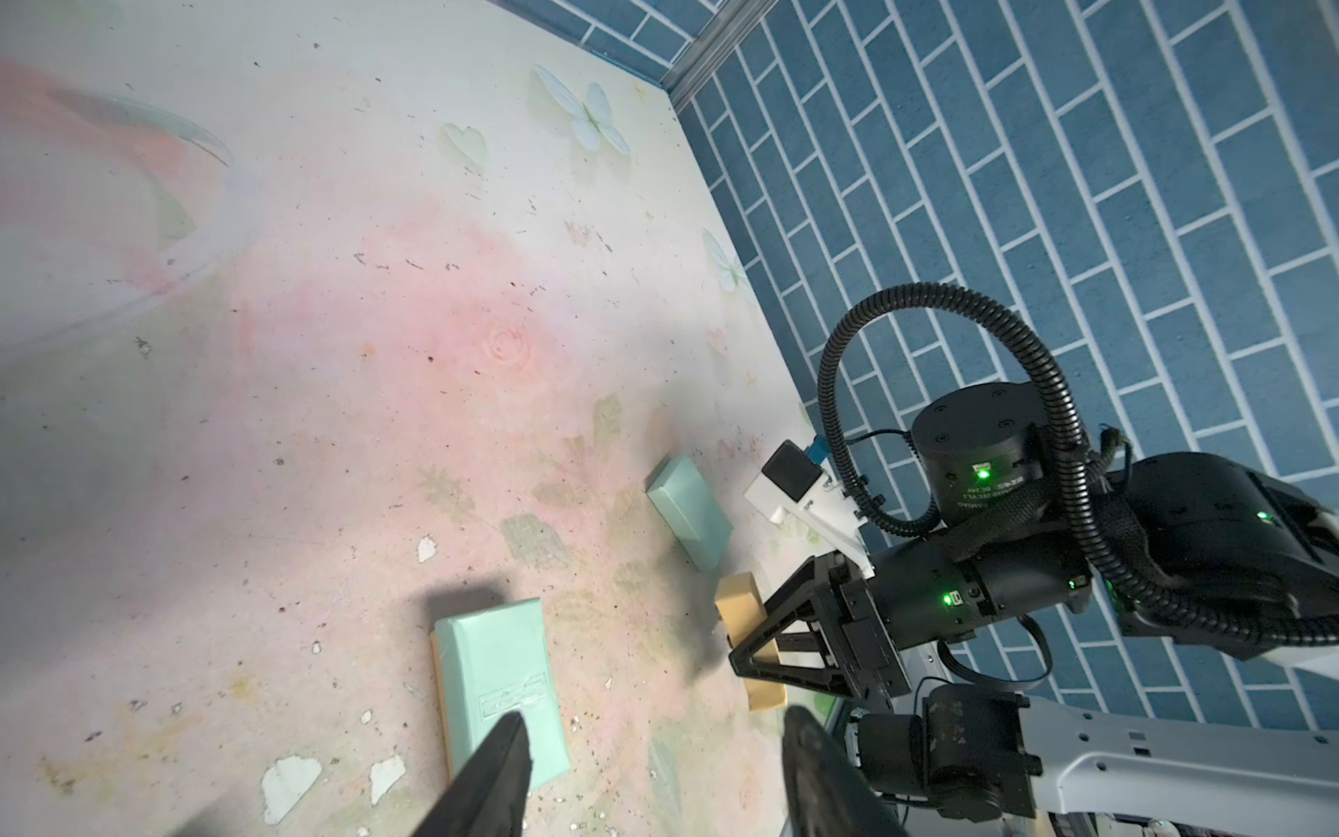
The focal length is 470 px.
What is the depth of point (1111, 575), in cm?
22.1
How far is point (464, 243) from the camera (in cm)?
31.9
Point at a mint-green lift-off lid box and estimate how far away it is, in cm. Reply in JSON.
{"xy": [495, 675], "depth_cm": 22.0}
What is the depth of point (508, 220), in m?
0.355
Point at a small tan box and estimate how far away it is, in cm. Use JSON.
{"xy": [741, 612], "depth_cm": 31.5}
